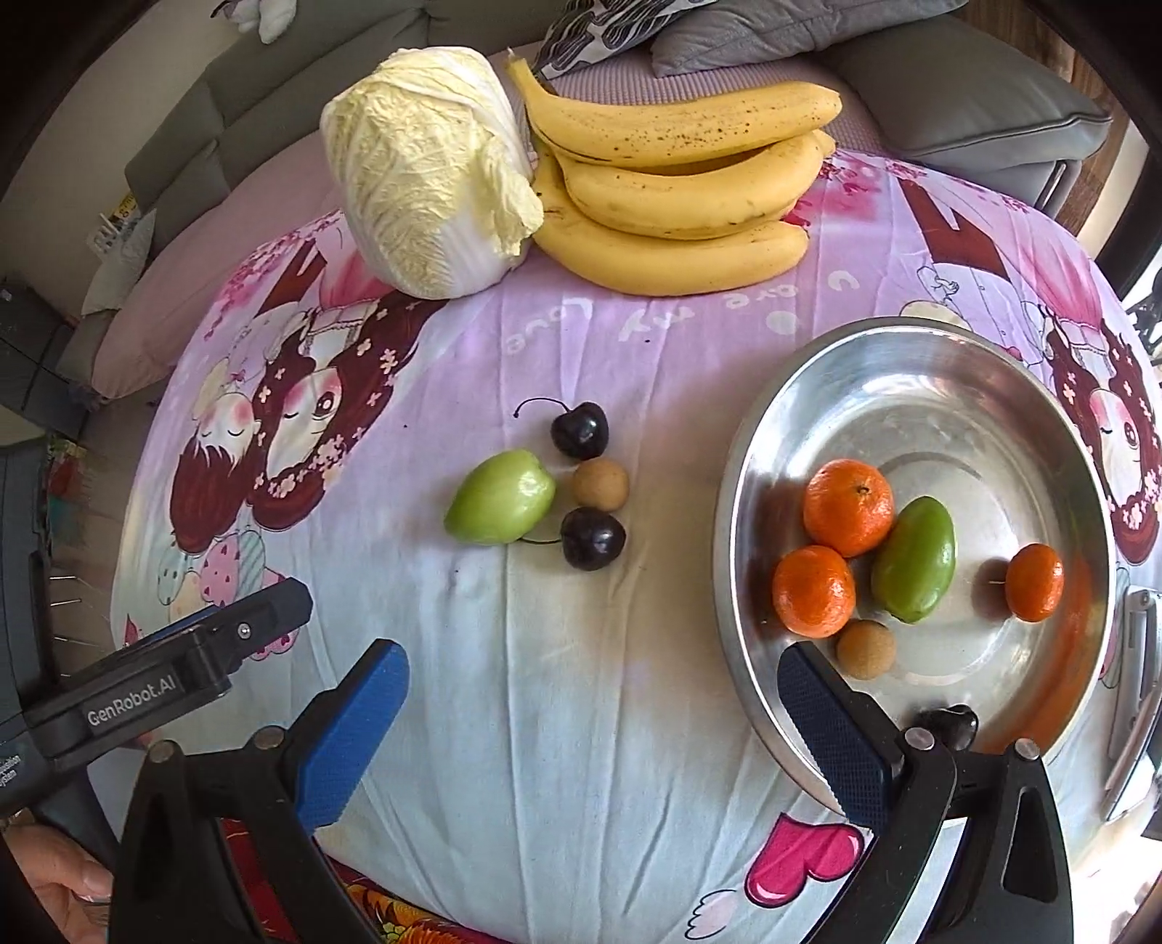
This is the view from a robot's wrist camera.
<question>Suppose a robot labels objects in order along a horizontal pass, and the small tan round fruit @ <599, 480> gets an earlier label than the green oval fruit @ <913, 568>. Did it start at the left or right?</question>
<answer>left</answer>
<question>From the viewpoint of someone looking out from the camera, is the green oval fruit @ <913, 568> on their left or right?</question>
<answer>right</answer>
